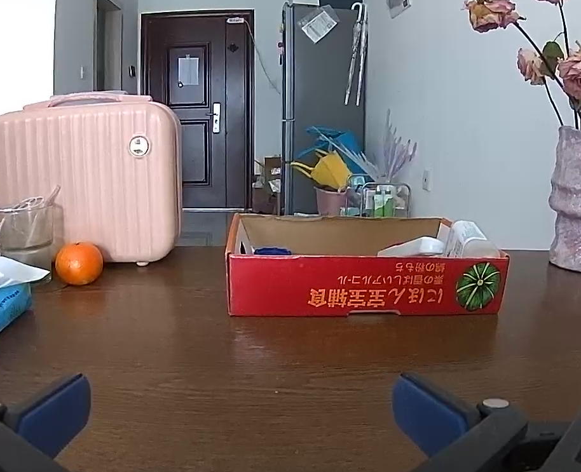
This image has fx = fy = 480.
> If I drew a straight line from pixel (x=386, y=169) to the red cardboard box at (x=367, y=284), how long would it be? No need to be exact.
Estimated: 91 inches.
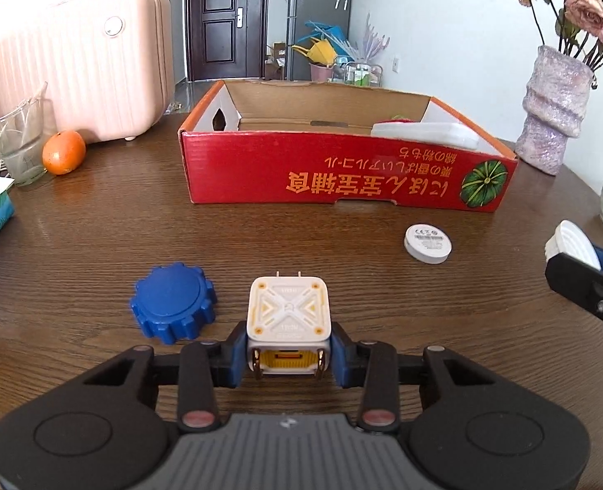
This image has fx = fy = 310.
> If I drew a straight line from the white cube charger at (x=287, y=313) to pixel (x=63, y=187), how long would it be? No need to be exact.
Estimated: 13 inches.
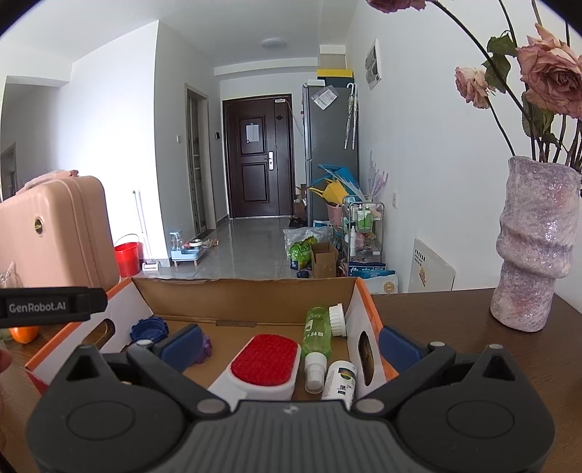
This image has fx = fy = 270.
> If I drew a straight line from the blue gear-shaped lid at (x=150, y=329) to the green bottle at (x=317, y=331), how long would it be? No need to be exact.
Estimated: 8 inches.
